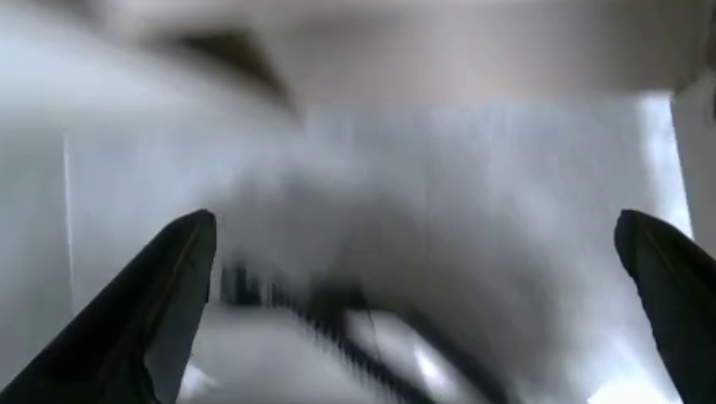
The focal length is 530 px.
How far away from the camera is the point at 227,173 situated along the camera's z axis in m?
0.77

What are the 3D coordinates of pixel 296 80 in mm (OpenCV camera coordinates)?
(-61, -123, 555)

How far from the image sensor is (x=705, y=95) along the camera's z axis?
1.478 ft

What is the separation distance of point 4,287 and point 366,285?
0.49m

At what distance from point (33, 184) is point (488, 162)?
0.64 metres

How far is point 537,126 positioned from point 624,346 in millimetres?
293

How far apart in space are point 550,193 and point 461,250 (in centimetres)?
13.3

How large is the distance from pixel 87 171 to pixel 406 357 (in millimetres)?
600

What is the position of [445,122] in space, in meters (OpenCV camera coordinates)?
(0.114, -0.102, 0.698)

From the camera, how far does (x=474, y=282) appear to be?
0.68m

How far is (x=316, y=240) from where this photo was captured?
73.5 cm

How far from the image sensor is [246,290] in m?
0.54

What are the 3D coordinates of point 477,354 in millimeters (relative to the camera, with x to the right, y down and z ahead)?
(157, 199, 677)

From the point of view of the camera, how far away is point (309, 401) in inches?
19.27

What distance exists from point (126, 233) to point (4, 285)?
168 millimetres

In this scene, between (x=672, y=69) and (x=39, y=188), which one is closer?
(x=672, y=69)

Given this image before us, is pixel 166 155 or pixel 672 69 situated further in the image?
pixel 166 155

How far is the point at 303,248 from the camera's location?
739 mm

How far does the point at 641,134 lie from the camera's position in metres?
0.64

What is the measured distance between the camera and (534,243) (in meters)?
0.66

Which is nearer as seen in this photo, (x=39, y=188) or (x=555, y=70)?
(x=555, y=70)
